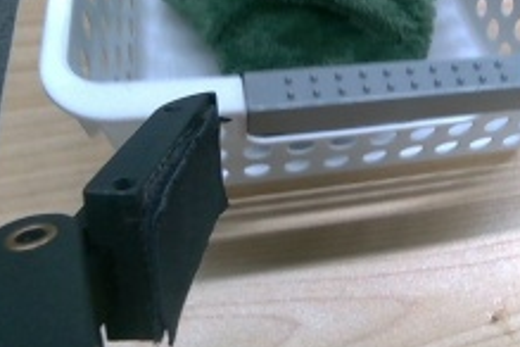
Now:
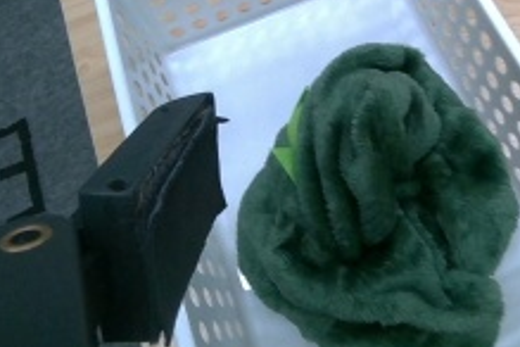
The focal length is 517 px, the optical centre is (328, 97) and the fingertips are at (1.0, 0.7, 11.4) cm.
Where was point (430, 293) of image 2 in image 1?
out of view
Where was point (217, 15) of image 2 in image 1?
out of view
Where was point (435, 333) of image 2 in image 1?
[353, 8]
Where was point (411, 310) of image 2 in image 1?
out of view
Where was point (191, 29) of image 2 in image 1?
out of view
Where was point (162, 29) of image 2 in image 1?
out of view
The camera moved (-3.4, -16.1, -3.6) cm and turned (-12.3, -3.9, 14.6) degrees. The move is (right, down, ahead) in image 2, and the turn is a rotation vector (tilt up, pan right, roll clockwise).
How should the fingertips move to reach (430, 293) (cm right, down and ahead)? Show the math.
In image 1: out of view, so can't triangulate
Depth by eye ≈ 19.7 cm
Right of the camera = (x − centre x) × depth / focal length = (430 − 328) × 19.7 / 517 = 3.9 cm
Down from the camera = (y − centre y) × depth / focal length = (293 − 97) × 19.7 / 517 = 7.5 cm
From the fingertips = (right, down, depth) − fingertips = (3.9, 7.5, 19.7) − (1.0, 0.7, 11.4) = (2.9, 6.8, 8.3) cm
Would the fingertips close on that exact spot? no
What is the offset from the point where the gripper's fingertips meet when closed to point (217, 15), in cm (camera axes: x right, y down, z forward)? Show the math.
In image 1: out of view, so can't triangulate
Depth by eye ≈ 30.8 cm
Right of the camera = (x − centre x) × depth / focal length = (217 − 328) × 30.8 / 517 = -6.6 cm
Down from the camera = (y − centre y) × depth / focal length = (15 − 97) × 30.8 / 517 = -4.9 cm
From the fingertips = (right, down, depth) − fingertips = (-6.6, -4.9, 30.8) − (1.0, 0.7, 11.4) = (-7.6, -5.6, 19.4) cm
Would the fingertips close on that exact spot? no
